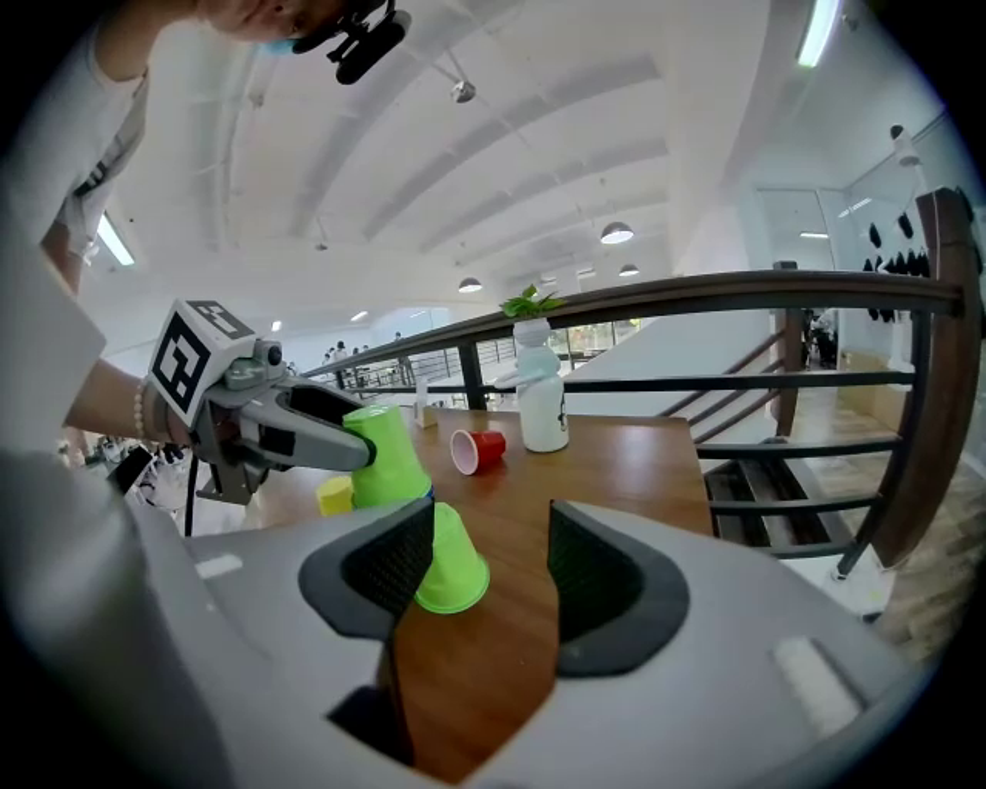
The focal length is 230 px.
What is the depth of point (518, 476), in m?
0.341
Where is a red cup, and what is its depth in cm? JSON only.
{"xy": [473, 450], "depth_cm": 37.5}
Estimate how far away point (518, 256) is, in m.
5.497
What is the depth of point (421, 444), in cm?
53.7
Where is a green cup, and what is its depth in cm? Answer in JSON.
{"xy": [395, 478], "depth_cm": 16.4}
